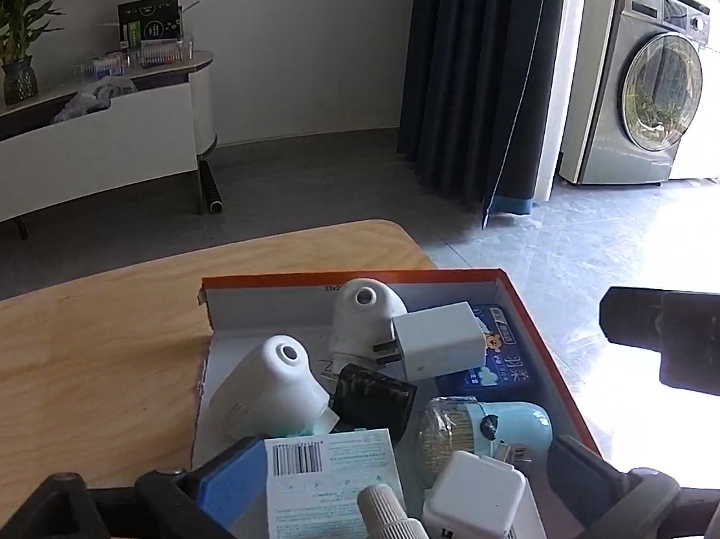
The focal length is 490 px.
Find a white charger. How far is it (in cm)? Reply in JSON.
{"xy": [474, 499], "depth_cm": 20.4}
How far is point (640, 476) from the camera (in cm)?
9.3
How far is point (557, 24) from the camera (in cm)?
97.9
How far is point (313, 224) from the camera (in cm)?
123.2
